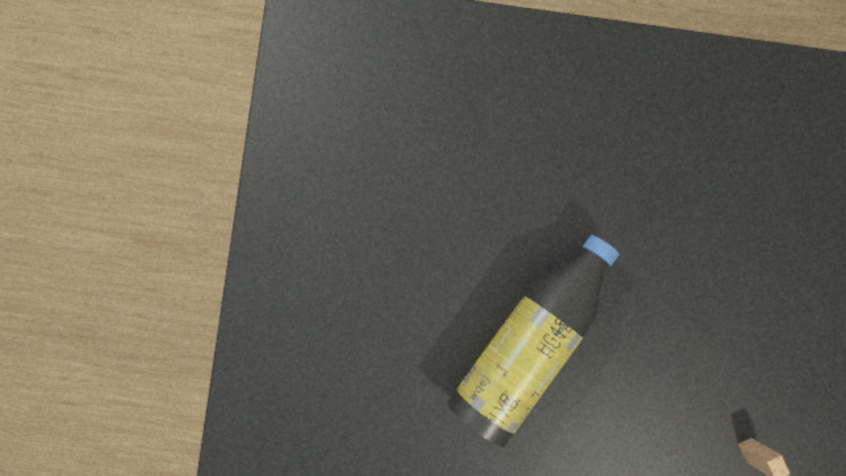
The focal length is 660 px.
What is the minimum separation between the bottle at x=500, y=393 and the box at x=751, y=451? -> 18.6 centimetres
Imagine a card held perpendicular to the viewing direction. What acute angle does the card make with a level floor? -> 1 degree
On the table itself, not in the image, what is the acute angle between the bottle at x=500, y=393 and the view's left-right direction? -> 54 degrees
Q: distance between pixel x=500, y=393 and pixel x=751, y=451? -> 24.3 centimetres
